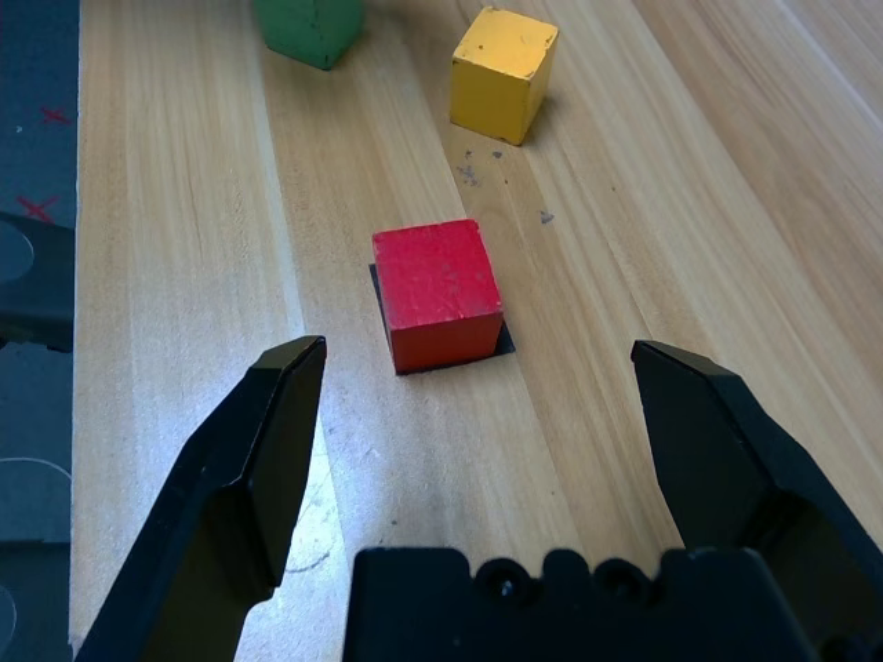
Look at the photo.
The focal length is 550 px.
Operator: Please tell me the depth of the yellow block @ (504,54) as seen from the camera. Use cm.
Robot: It's about 23.8 centimetres away.
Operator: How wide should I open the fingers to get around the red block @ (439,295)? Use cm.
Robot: Approximately 3.9 centimetres.
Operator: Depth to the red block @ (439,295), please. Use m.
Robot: The depth is 0.184 metres.
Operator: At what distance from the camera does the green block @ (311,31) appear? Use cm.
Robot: Maybe 26.8 centimetres.
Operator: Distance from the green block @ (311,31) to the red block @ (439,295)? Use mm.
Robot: Looks like 172 millimetres.
